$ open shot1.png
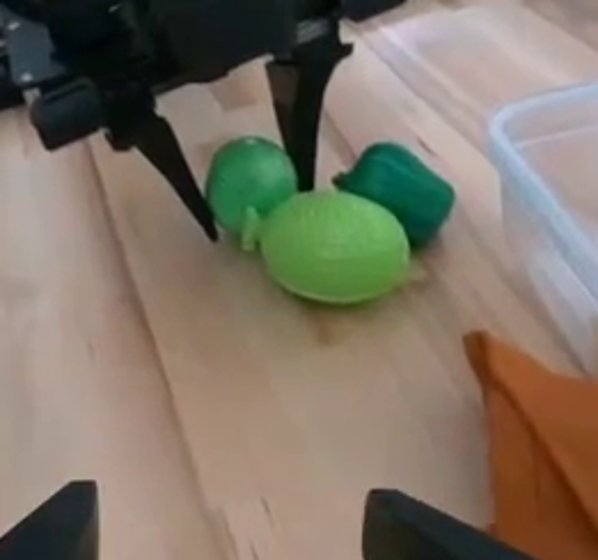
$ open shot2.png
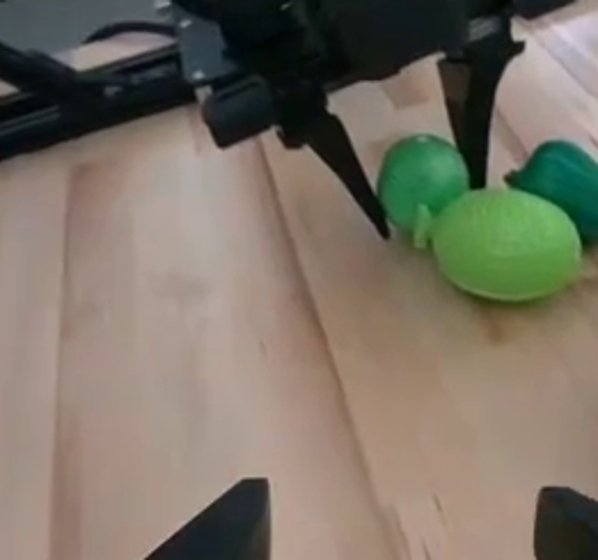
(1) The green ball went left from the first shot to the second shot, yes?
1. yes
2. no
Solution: 2
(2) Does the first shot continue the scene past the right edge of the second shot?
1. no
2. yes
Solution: 2
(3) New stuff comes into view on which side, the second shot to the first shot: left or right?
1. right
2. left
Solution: 1
